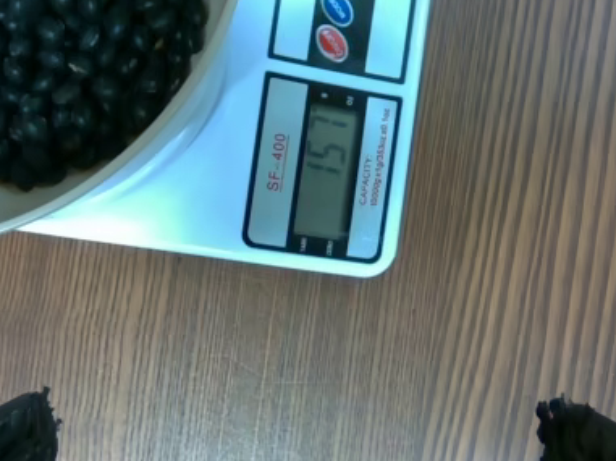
In the photo, the scale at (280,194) is found to the left of the gripper.
Measured left/right from the fingertips, the display sits 0.7 centimetres to the right.
